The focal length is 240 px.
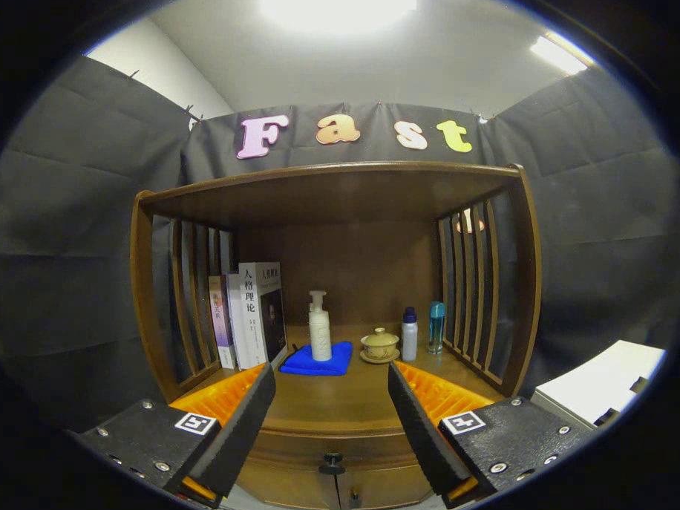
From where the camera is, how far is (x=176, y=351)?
721 millimetres

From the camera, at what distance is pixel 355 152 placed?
1.12 m

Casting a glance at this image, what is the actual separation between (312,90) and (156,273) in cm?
237.9

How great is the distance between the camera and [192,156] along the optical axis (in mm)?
994

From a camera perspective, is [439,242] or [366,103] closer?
[439,242]

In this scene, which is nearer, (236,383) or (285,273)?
(236,383)

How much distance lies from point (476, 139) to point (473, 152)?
0.430ft

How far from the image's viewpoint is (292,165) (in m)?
1.11

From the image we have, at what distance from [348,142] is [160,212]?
106.4 cm

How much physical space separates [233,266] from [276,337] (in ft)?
0.74

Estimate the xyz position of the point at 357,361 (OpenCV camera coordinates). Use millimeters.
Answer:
(40, 266, 486)

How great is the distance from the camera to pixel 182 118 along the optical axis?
973 mm

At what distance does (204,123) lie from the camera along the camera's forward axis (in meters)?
1.06

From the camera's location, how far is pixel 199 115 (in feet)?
3.73

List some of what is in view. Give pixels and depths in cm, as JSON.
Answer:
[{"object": "countertop", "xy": [331, 398], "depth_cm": 33.4}]

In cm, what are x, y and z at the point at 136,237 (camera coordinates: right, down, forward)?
(-28.0, -3.0, 24.7)

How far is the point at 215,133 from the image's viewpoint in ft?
3.48

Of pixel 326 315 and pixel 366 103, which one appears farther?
pixel 366 103
